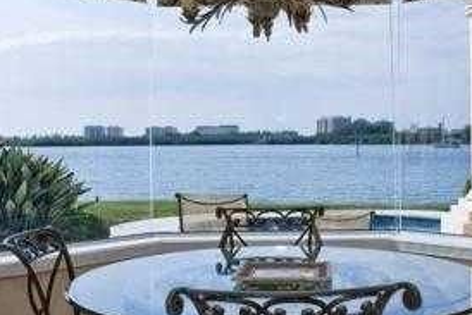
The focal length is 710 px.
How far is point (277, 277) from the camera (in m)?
2.294
